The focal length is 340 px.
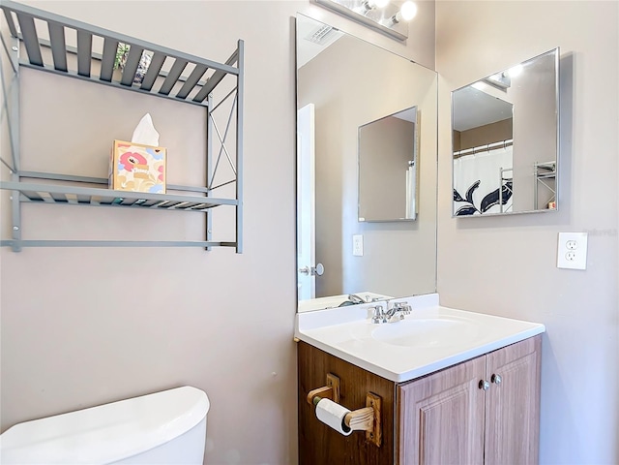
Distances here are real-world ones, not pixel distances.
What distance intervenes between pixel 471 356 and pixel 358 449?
42 cm

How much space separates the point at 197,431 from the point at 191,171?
0.70 m

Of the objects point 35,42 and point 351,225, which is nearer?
point 35,42

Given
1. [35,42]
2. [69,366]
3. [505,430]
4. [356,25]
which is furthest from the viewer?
[356,25]

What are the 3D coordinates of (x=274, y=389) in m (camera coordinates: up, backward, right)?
(-0.54, -1.17, -0.12)

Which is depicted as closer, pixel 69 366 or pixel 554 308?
pixel 69 366

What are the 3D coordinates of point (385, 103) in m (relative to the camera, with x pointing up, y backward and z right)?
(0.57, -1.51, 0.33)

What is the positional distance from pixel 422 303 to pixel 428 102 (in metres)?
0.93

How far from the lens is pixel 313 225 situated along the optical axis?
1.28 meters

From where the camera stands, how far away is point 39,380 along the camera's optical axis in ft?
2.72

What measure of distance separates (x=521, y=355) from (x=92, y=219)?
4.57 feet

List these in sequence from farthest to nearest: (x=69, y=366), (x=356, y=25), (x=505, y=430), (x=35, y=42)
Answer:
(x=356, y=25) > (x=505, y=430) > (x=69, y=366) > (x=35, y=42)

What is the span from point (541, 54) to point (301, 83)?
872mm

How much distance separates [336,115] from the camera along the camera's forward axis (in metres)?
1.36

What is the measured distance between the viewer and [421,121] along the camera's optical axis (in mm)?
1594

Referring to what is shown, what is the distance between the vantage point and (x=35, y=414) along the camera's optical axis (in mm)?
825

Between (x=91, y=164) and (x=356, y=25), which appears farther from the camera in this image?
(x=356, y=25)

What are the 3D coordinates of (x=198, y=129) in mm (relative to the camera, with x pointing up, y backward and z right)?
(310, -1036, -334)

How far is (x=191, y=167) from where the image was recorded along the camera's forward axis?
3.37ft

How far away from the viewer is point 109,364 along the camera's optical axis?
91 cm

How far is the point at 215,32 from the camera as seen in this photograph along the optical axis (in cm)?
106

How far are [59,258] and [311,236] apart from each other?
756 mm

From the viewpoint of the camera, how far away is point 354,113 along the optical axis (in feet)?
4.68
